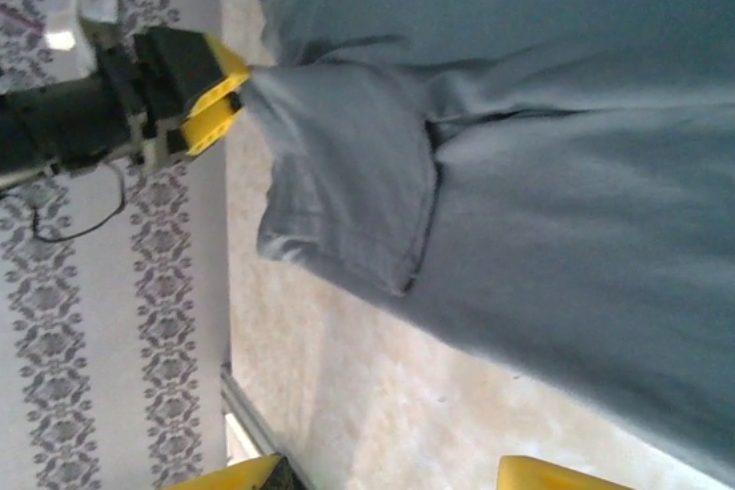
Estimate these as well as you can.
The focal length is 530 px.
Hey, the gripper's getting a bit close to the sleeve at <350, 185> — which way should it scoot sideways to back off? Answer in JSON.
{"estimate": "right"}
The grey shirt at <603, 159> stays put; if you carried the sleeve at <350, 185> there, would you move it right or left across the image? Answer in JSON.
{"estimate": "right"}
If the grey shirt at <603, 159> is the reference, is the sleeve at <350, 185> farther from the camera or closer? Answer in JSON.
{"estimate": "farther"}
